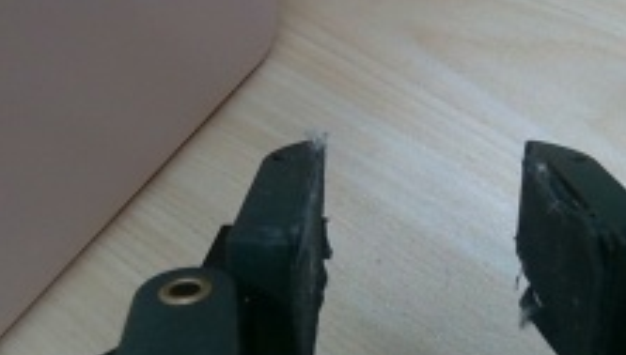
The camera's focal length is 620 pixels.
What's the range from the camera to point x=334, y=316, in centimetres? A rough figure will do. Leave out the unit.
15
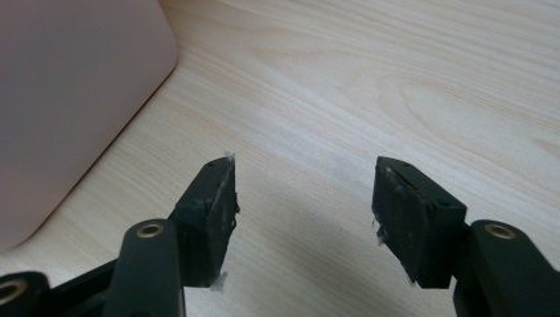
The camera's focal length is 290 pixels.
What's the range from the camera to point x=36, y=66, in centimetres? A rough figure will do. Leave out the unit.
11
